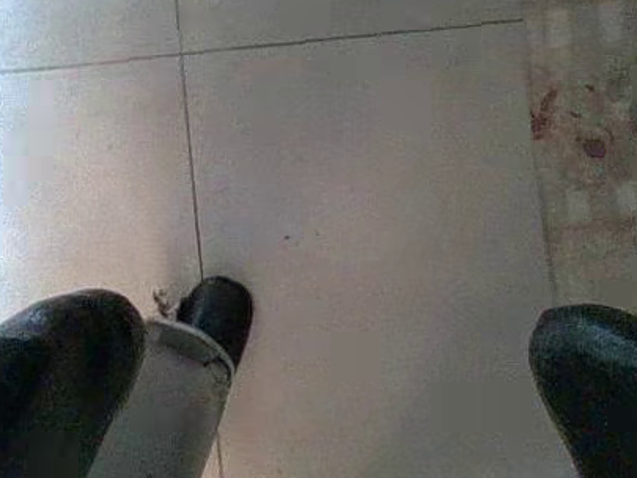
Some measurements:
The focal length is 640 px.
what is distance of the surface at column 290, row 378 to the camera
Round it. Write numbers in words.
Sixty-four centimetres.
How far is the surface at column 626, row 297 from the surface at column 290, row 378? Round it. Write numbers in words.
Thirty-five centimetres.
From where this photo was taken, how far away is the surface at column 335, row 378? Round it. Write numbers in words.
Sixty-five centimetres.
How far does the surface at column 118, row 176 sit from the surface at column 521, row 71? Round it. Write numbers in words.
Forty-two centimetres.
